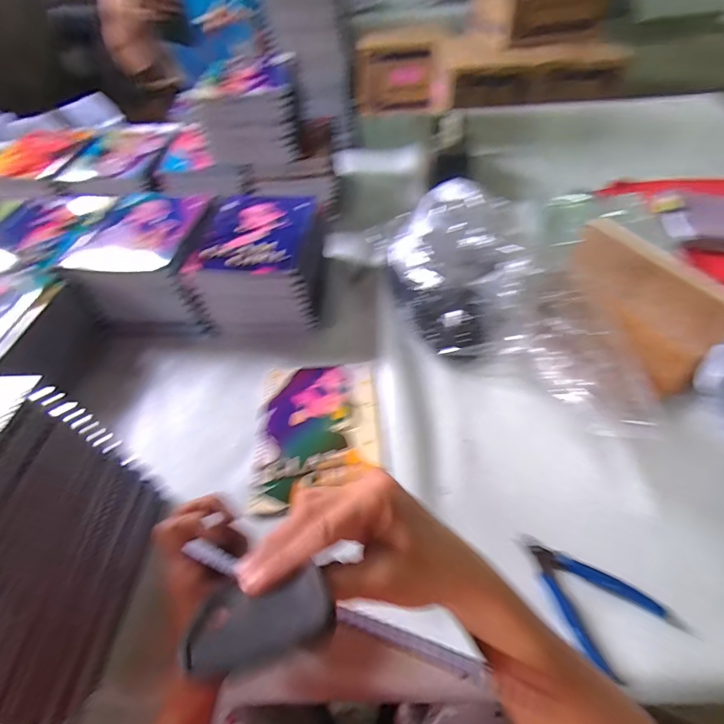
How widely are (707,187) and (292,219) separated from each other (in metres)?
0.78

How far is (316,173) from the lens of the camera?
730 millimetres

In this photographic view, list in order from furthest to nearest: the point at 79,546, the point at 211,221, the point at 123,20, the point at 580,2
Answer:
the point at 580,2, the point at 123,20, the point at 211,221, the point at 79,546

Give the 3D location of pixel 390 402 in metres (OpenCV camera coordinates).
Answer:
(0.036, 0.051, 0.509)

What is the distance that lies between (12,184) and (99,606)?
0.74 m

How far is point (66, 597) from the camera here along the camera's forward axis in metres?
0.32

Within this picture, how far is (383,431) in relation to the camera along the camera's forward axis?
48.1 centimetres

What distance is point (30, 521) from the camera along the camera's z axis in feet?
0.93

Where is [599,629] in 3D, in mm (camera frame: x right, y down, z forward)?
(206, 232, 351)

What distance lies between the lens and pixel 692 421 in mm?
441

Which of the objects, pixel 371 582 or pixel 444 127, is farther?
pixel 444 127

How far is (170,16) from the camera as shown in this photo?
89.8 centimetres

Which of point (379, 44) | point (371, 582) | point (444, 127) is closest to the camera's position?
point (371, 582)

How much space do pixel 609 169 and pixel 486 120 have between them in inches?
13.64

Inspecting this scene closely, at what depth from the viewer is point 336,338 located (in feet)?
1.92

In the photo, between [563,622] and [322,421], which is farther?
[322,421]

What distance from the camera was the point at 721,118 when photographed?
34.72 inches

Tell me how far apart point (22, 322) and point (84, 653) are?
14.43 inches

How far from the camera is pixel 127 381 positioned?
58.1 cm

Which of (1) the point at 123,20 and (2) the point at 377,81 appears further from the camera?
(2) the point at 377,81

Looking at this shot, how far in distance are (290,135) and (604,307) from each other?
55.0 cm

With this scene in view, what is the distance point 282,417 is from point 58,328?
31.0cm

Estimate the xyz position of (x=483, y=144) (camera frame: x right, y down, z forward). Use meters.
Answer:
(0.323, -0.580, 1.078)
